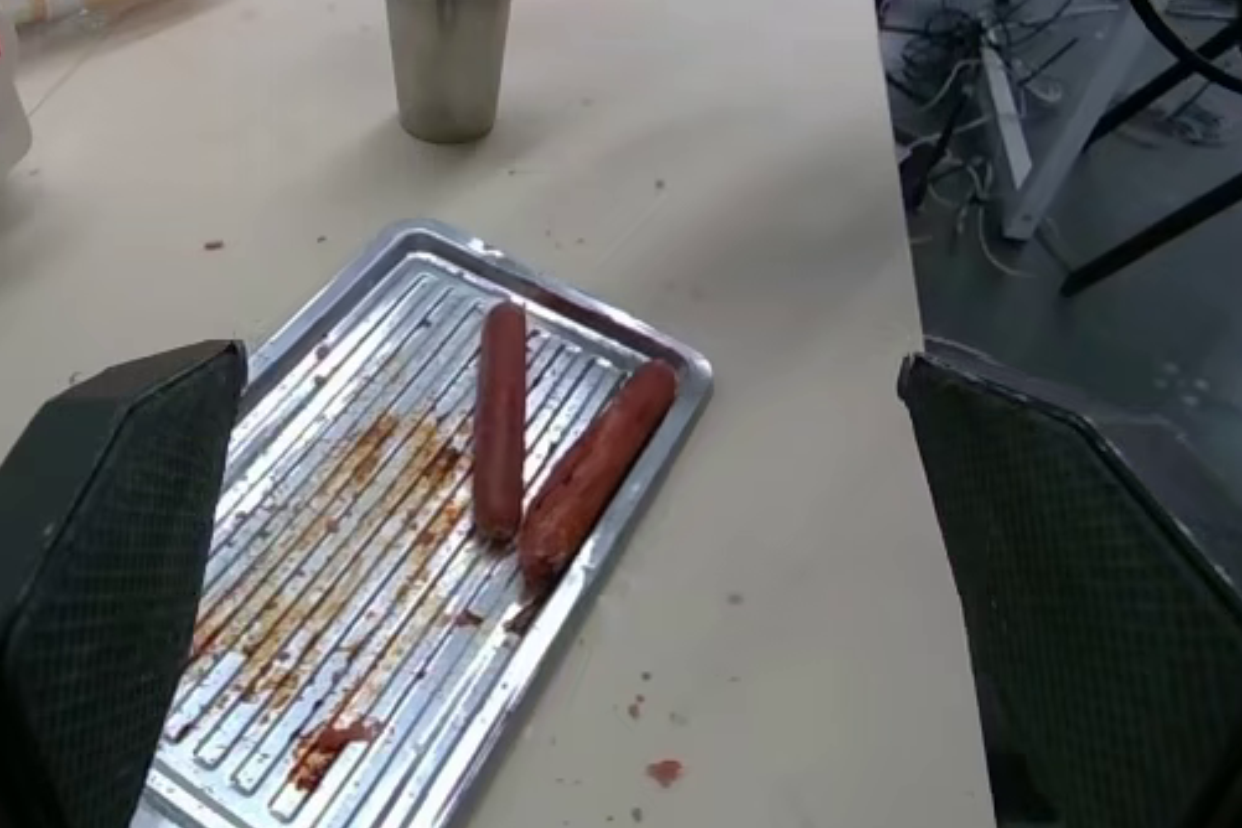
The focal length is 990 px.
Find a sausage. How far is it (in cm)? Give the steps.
Pixel: (591, 472)
Opposite edges: (563, 454), (617, 489)
Span in pixels = sqrt((617 - 563)^2 + (489 - 454)^2) = 64 px
Actual span: about 2.1 cm
Distance from the camera = focal length * actual span / span in pixels = 990 * 2.1 / 64 = 32.5 cm
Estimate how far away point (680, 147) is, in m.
0.477
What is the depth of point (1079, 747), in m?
0.072
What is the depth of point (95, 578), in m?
0.067
